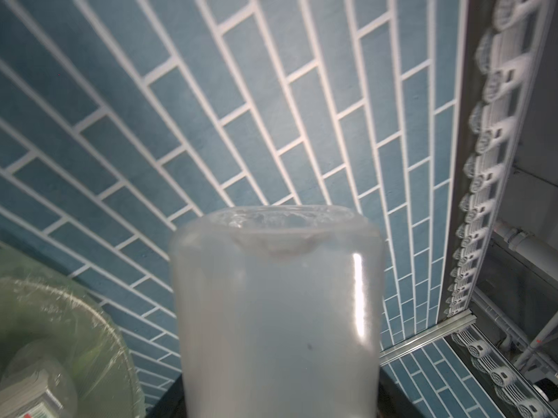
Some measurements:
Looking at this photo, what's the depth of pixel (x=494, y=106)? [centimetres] Depth: 33.9 centimetres.
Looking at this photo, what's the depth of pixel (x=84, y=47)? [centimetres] Depth: 21.2 centimetres.
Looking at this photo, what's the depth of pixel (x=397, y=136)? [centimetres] Depth: 33.0 centimetres.
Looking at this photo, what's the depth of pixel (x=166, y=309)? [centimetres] Depth: 40.5 centimetres.
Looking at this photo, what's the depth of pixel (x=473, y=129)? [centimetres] Depth: 35.3 centimetres.
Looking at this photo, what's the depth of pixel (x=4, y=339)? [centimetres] Depth: 27.2 centimetres.
